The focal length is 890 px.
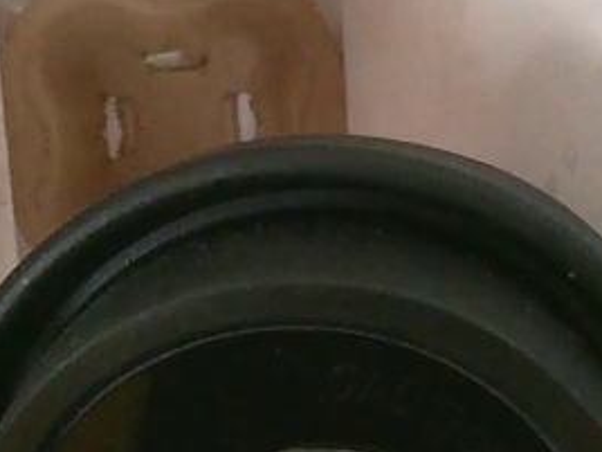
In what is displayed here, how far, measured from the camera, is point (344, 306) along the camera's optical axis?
7.4 centimetres

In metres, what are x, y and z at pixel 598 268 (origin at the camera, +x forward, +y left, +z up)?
(0.087, -0.029, -0.004)

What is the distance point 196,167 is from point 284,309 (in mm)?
20

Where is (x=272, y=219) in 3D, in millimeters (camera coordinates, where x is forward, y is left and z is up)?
(87, 3, 1)

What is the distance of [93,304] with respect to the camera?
86 mm

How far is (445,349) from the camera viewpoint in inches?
2.92

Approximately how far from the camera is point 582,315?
0.09 metres

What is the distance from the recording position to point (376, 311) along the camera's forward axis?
0.242 ft

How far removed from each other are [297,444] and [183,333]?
0.048 feet

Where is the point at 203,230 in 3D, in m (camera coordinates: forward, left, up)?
(0.087, 0.010, 0.000)

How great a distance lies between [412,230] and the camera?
87mm

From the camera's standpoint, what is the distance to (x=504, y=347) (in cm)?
7.4

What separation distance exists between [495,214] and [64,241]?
0.04 meters

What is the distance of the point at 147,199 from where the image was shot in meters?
0.09

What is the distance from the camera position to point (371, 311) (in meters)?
0.07

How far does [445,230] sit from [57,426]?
0.133 feet
